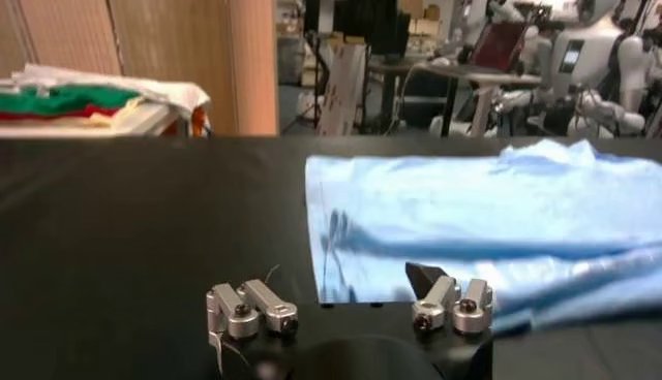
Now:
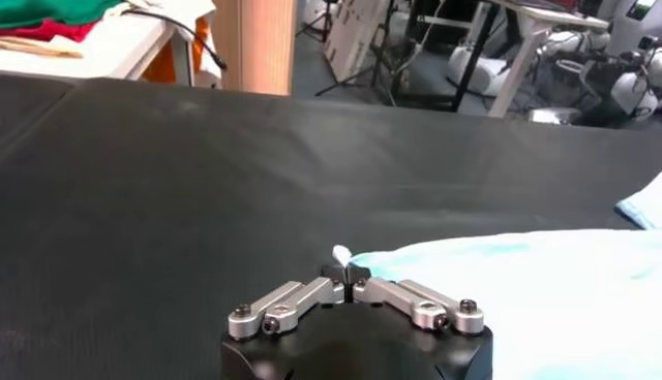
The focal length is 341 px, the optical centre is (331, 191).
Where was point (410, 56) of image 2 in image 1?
[388, 126]
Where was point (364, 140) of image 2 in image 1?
[300, 152]
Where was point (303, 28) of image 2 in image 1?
[297, 119]
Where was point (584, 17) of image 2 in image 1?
[519, 76]
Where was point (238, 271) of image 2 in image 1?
[200, 209]
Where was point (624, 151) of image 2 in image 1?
[506, 146]
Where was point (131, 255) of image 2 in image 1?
[136, 205]
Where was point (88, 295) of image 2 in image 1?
[109, 220]
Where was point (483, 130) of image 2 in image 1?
[394, 142]
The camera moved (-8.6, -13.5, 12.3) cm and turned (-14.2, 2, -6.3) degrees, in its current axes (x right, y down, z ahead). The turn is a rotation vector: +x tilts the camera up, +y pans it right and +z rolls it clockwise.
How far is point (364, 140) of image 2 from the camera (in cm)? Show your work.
Same point in image 1: (300, 152)
Lens distortion: small
Corrected for the turn = (300, 152) rotated by (14.2, -2, 6.3) degrees = (295, 58)
Shift in y = 58 - 140 = -82 px
Pixels from centre = 58 - 191 = -133 px
Depth = (focal length · move down - pixels from centre · move ahead) / shift = (341 · (-13.5) - (-133) · 12.3) / (-82) = (-4603.5 - (-1635.9)) / (-82) = -2967.6 / (-82) = 36.2 cm
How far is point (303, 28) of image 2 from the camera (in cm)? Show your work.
Same point in image 1: (297, 119)
Lens distortion: small
Corrected for the turn = (297, 119) rotated by (14.2, -2, 6.3) degrees = (295, 19)
Shift in y = 19 - 28 = -9 px, too small to triangulate
Depth by eye ≈ 322.1 cm
